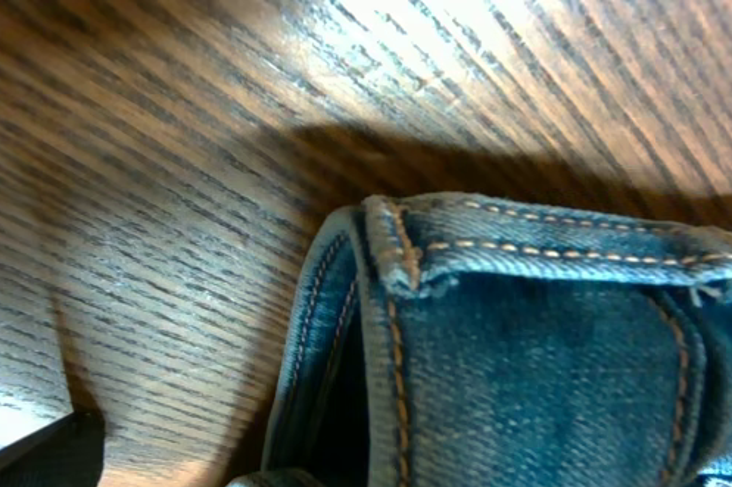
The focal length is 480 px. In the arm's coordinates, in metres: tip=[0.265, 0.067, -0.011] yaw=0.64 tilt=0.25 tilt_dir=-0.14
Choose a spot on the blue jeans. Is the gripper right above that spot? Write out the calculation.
Blue jeans: pixel (539, 359)
Where the gripper would land: (321, 435)
Offset right in the picture: about 0.023 m
Offset up in the picture: about 0.040 m
Picture right, in the arm's axes = (cos(yaw), sin(yaw)) = (cos(0.64), sin(0.64)) = (0.802, 0.597)
Picture up, in the arm's axes = (-sin(yaw), cos(yaw)) = (-0.597, 0.802)
Move = offset right * picture right + offset up * picture up = 0.023 * (0.802, 0.597) + 0.040 * (-0.597, 0.802) = (-0.005, 0.046) m
Goal = tip + move = (0.265, 0.067) + (-0.005, 0.046) = (0.260, 0.113) m
Length of the move = sqrt((-0.005)^2 + 0.046^2) = 0.046 m
Lined up (within 0.02 m)? 0.046 >= 0.02, so no
